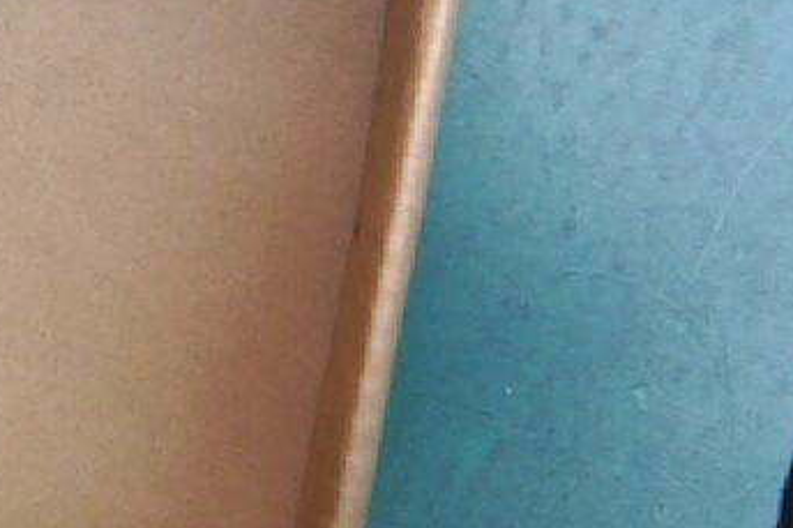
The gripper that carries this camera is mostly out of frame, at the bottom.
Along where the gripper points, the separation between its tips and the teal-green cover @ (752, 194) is 12 centimeters.
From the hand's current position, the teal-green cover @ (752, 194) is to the right.
